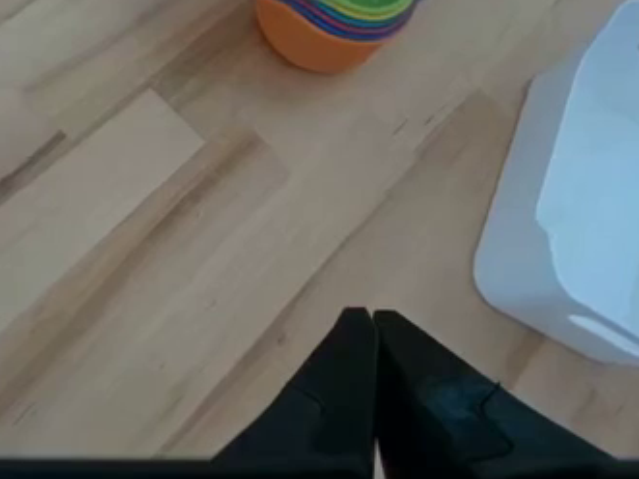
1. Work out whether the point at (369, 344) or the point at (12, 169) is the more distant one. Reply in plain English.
The more distant is the point at (12, 169).
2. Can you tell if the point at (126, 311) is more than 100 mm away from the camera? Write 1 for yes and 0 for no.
1
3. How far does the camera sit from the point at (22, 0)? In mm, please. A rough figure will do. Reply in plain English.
The point at (22, 0) sits about 317 mm away.
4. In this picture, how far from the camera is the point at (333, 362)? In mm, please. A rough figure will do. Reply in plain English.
The depth is 81 mm.
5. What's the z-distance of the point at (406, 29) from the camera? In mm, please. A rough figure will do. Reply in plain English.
Around 398 mm.
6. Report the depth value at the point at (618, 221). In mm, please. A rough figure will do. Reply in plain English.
It's 431 mm away.
